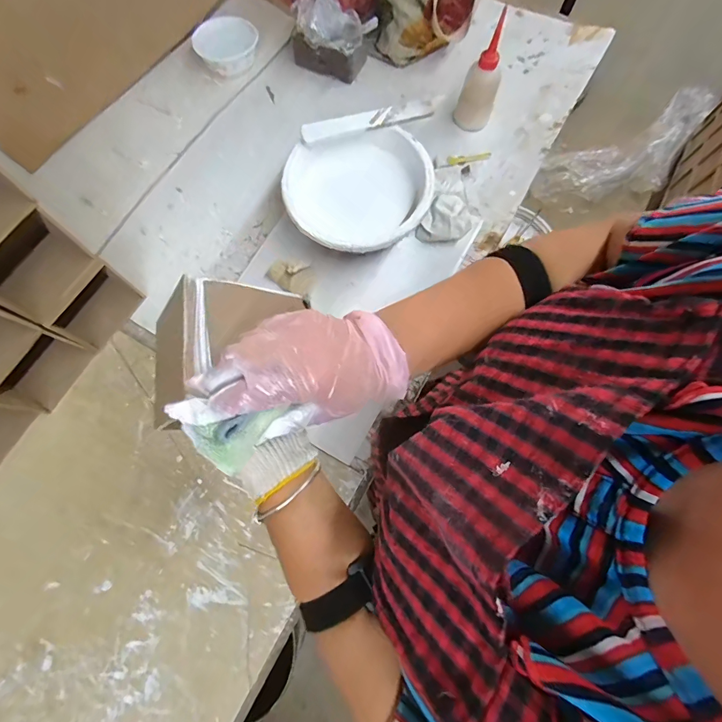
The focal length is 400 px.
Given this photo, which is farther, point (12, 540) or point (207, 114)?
point (207, 114)

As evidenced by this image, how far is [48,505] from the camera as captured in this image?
0.56 meters

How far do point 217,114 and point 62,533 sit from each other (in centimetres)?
72.1

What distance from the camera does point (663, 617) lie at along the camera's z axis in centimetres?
14.5

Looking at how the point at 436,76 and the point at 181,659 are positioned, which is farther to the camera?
the point at 436,76

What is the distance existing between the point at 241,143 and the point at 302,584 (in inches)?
27.75

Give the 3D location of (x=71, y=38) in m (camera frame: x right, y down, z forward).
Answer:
(-0.560, -0.623, 0.759)

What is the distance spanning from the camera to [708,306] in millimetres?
172

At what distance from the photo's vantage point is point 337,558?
300 millimetres

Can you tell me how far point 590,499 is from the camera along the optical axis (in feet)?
0.61

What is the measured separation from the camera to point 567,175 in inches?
56.63

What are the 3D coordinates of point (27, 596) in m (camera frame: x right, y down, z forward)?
(-0.449, 0.317, 0.534)

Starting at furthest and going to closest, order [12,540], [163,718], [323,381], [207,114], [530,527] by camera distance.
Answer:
[207,114] > [12,540] > [163,718] > [323,381] > [530,527]

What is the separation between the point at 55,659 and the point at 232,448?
531 mm

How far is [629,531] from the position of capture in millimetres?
169

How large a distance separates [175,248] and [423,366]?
21.46 inches

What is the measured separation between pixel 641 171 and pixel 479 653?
5.691ft

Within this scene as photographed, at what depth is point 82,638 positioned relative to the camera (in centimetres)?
51.8

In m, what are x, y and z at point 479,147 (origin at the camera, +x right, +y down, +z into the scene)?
(0.211, -0.380, 0.708)

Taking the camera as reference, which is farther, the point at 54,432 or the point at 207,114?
the point at 207,114

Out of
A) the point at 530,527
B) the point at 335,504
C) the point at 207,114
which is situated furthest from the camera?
the point at 207,114

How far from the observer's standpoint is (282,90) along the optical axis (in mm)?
740

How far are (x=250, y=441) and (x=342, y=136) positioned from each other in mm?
525
